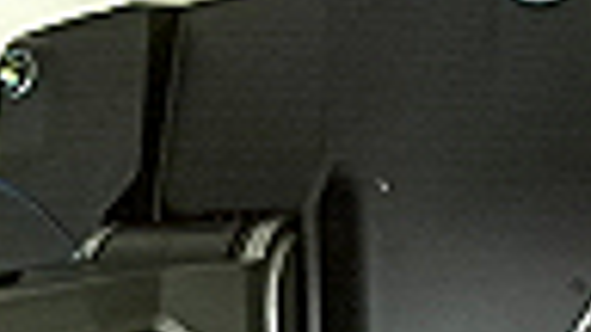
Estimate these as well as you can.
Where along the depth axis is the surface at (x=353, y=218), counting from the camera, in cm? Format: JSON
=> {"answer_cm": 43.5}
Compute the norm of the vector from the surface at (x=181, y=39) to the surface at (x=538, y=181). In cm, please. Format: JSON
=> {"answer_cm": 38.7}
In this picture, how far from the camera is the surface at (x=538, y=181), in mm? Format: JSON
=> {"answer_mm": 401}
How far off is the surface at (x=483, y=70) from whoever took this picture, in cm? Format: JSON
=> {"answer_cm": 42.5}
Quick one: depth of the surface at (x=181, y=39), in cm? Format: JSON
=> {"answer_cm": 60.2}
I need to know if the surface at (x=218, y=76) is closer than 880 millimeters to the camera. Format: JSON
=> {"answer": true}
